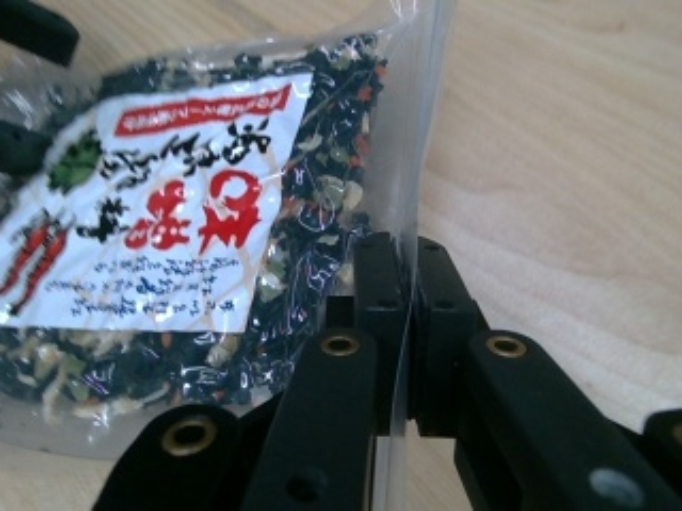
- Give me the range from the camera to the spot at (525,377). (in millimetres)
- I'd estimate 65 mm.
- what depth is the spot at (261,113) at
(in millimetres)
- I'd estimate 164 mm.
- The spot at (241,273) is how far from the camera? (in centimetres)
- I'd say 14.2 cm.
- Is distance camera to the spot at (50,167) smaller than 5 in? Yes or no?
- No.
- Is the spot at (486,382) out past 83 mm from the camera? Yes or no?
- No.
